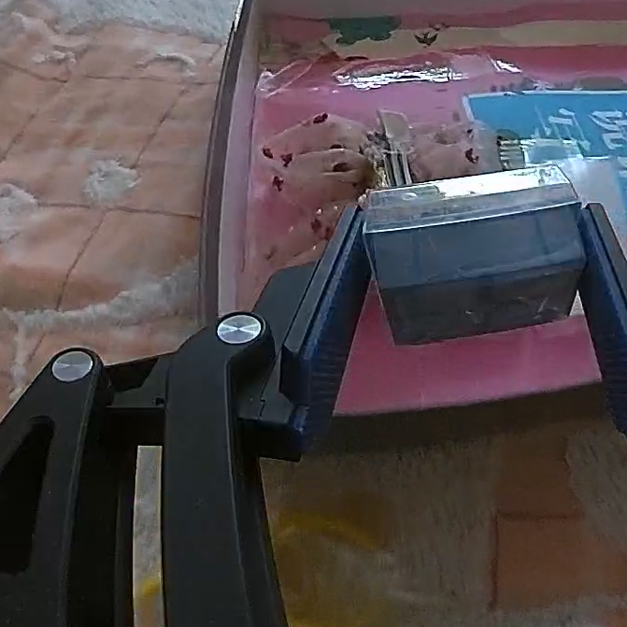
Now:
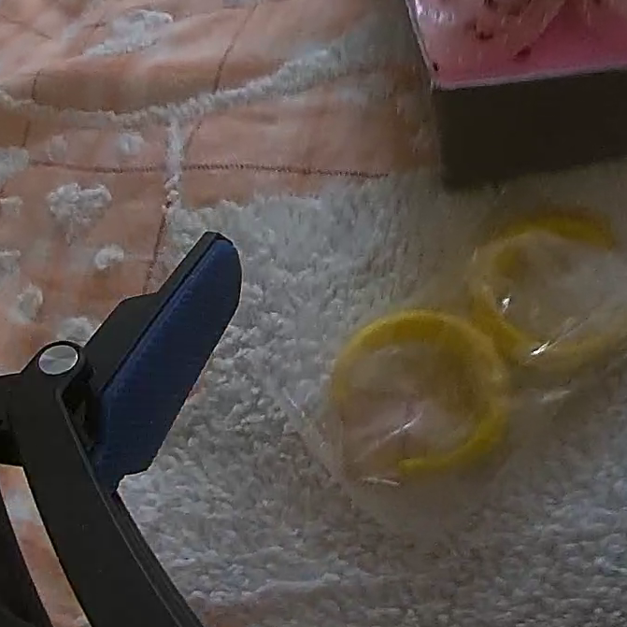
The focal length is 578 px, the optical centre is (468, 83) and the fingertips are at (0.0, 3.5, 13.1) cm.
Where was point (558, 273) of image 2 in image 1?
[319, 568]
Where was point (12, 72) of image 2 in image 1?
out of view
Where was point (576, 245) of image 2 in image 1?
[340, 546]
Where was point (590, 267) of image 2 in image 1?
[353, 564]
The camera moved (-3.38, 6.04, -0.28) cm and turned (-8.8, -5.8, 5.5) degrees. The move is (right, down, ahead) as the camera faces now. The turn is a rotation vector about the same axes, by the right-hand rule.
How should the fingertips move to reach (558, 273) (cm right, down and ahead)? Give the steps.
Same point in image 1: (319, 568)
Lens distortion: too large to triangulate
Depth: about 12.3 cm
Right of the camera: about 2.0 cm
Down from the camera: about 4.2 cm
From the fingertips = (right, down, depth) - fingertips = (2.0, 4.2, 12.3) - (0.0, 3.5, 13.1) = (2.0, 0.7, -0.8) cm
Between the fingers? maybe
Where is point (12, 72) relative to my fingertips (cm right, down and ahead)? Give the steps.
Same point in image 1: out of view, so can't triangulate
Depth: about 17.6 cm
Right of the camera: about -18.1 cm
Down from the camera: about -0.4 cm
From the fingertips = (right, down, depth) - fingertips = (-18.1, -0.4, 17.6) - (0.0, 3.5, 13.1) = (-18.1, -3.9, 4.5) cm
Between the fingers? no
